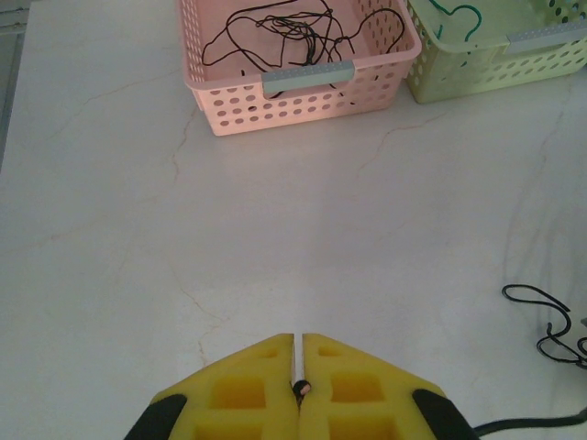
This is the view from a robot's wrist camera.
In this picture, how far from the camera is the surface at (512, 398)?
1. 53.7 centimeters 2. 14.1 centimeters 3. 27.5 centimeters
3
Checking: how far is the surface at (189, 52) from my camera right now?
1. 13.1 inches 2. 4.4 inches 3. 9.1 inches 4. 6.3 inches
1
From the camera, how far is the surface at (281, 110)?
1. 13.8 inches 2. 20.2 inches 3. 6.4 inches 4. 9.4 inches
1
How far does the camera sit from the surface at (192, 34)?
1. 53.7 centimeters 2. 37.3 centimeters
2
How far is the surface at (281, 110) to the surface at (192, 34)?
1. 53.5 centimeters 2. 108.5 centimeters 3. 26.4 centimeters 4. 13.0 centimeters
4
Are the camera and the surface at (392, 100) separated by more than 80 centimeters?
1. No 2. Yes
1
